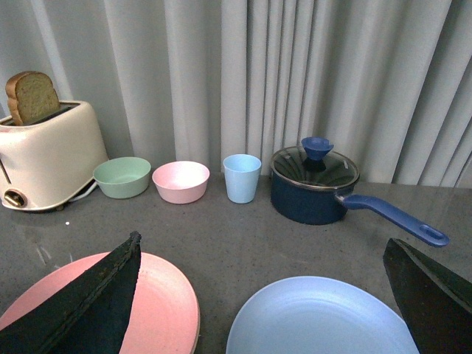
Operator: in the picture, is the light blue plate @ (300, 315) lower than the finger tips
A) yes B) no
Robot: A
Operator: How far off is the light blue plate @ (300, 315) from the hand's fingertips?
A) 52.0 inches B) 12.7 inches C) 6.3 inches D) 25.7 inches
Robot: B
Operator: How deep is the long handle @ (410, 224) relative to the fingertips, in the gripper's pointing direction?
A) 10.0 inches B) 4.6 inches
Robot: A
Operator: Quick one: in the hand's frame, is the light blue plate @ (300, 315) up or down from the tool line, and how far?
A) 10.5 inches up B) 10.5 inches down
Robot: B
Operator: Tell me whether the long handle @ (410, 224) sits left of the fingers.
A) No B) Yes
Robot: A
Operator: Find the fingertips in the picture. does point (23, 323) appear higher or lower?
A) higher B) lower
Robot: B
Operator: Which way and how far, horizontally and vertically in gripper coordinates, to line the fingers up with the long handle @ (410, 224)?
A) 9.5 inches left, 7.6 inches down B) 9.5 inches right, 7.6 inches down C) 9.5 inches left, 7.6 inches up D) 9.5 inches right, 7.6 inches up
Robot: B
